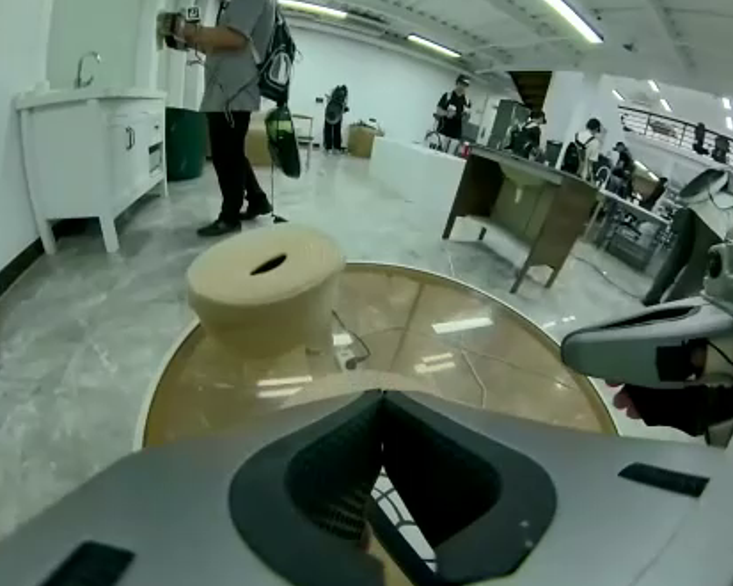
Input: Depth reading at the person at pixel 233,80 in feet? Tell me briefly.
Output: I'd say 3.1 feet.
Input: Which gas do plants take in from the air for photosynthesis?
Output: Carbon dioxide
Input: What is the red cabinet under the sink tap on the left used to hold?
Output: The cabinet is white, not red, and its contents aren't visible.
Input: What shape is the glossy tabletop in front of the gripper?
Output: Round
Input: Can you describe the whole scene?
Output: A gripper is held over a round table with a shiny top, and a pale yellow object with a slot in its top stands at the table's edge. Around it is a bright room with white walls and a glossy grey floor, where several people are standing or working. There is also a white sink cabinet on the left and a dark wooden table further back.
